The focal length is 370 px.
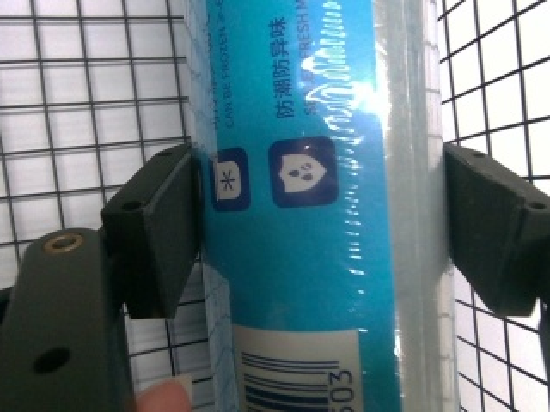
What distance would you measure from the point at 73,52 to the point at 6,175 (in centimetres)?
3.9

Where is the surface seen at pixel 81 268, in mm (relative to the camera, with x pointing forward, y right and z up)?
(70, -35, -11)

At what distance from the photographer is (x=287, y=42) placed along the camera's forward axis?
6.9 centimetres

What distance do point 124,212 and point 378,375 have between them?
0.061 meters

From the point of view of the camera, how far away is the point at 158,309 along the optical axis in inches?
3.33

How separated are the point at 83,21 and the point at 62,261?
0.076 metres

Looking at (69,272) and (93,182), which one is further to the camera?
(93,182)

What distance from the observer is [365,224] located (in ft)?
0.234

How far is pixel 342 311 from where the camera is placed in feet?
0.243

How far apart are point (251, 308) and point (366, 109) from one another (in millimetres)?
47

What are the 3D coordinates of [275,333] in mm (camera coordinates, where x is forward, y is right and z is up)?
(78, 0, -27)

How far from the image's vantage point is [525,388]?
0.142m

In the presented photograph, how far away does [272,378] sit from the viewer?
0.261 ft

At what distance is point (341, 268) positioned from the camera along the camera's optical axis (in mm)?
73

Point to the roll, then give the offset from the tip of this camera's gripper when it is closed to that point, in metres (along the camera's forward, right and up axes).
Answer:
[311, 213], offset (-0.035, -0.004, -0.006)

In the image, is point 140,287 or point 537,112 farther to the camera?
point 537,112

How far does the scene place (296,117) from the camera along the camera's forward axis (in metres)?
0.070

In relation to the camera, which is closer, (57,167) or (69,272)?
(69,272)
